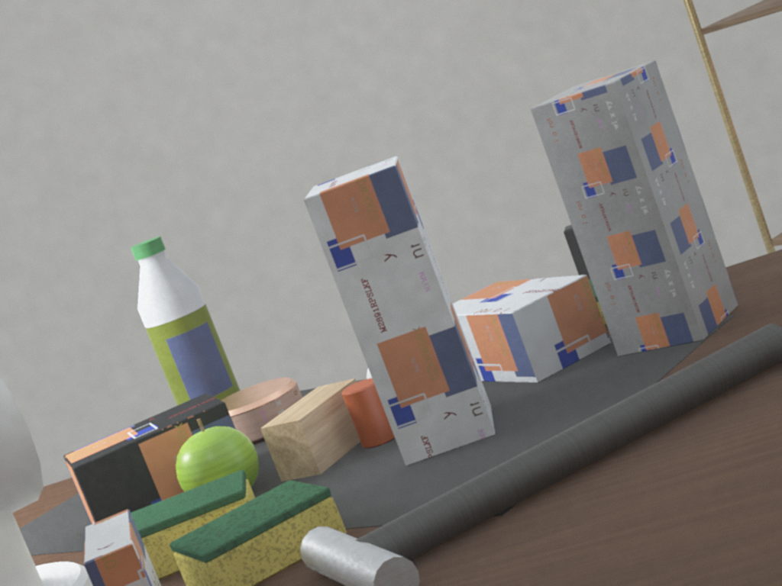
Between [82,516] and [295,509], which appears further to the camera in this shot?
[82,516]

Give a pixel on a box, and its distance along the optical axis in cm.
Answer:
(401,310), 101.5 cm

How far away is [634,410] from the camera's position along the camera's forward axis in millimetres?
897

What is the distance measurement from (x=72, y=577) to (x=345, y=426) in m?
0.27

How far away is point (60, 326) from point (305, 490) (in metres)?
3.53

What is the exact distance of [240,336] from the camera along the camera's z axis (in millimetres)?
4337

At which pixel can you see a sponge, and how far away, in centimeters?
[256, 536], 90.3 centimeters

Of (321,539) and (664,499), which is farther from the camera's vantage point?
(321,539)

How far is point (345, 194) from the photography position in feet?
3.29

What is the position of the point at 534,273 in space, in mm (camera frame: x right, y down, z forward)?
(417, -56, 4270)

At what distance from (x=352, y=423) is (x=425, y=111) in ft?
10.23

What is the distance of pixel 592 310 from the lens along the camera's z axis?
3.770 feet

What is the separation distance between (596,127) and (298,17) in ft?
10.51

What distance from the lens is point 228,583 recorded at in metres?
0.89

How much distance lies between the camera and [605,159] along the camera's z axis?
1.06 metres

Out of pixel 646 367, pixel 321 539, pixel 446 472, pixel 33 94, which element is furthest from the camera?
pixel 33 94

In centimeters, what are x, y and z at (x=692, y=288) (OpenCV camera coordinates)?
(21.9, -0.4, 107.0)

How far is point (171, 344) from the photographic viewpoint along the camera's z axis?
137.5 centimetres

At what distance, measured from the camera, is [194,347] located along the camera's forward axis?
137.6 cm
